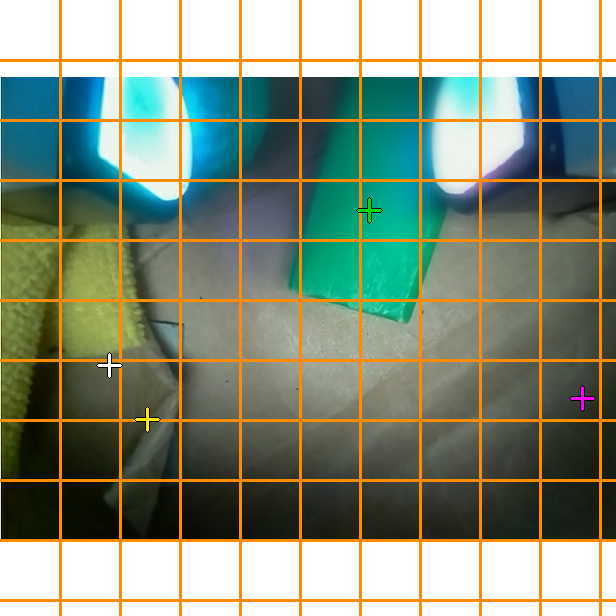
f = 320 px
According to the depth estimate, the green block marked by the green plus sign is 3 inches from the camera.
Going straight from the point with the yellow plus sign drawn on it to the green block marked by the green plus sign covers 3 inches.
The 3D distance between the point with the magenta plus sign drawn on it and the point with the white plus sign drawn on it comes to 5 inches.
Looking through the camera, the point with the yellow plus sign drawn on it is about 3 inches away.
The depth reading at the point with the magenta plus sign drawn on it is 3 inches.
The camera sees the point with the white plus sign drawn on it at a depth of 3 inches.
